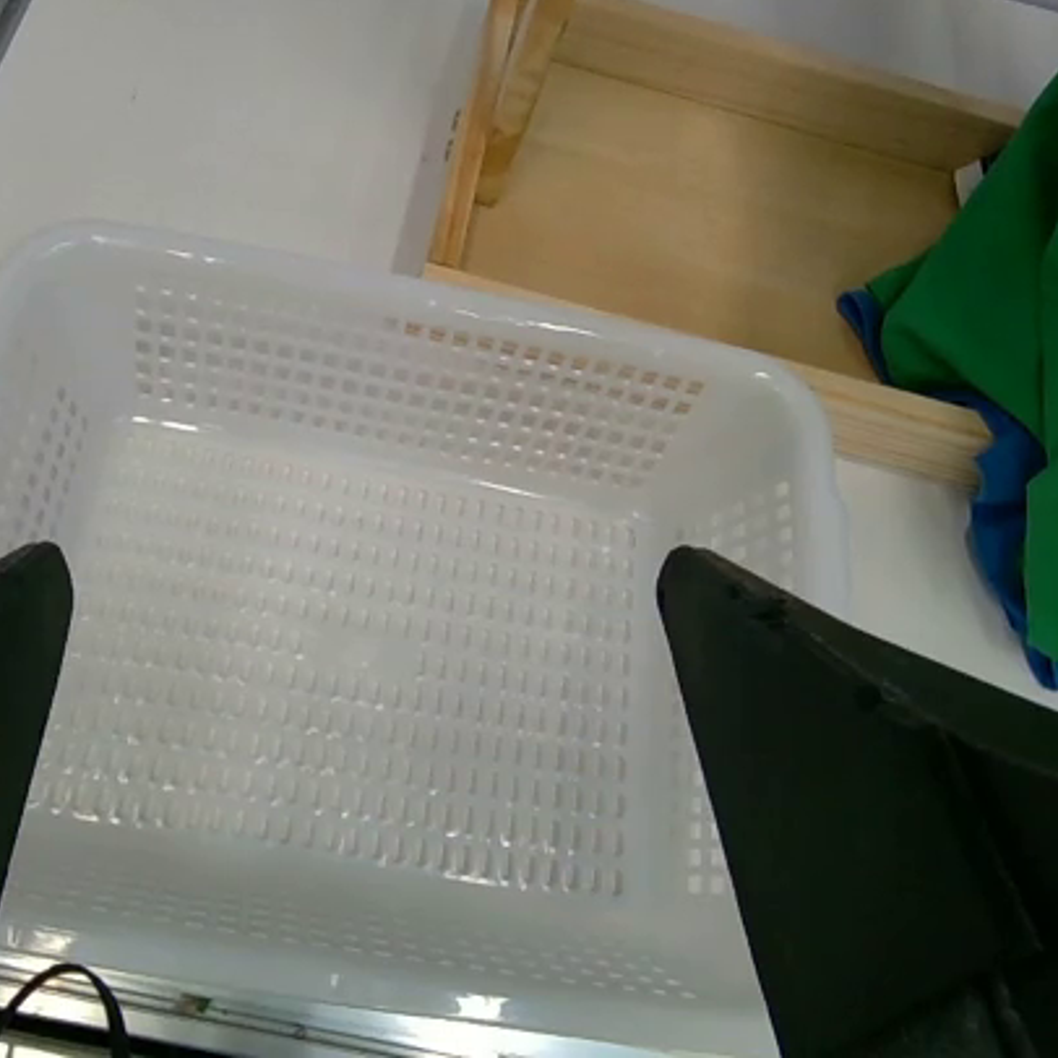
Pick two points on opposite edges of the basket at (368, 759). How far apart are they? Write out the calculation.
Physical span ≈ 26.3 cm
Opposite edges: (289, 996), (402, 281)
Span in pixels = √((402 − 289)² + (996 − 281)²) = 724 px
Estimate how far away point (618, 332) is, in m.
0.428
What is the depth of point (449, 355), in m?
0.440
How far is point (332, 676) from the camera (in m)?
0.452
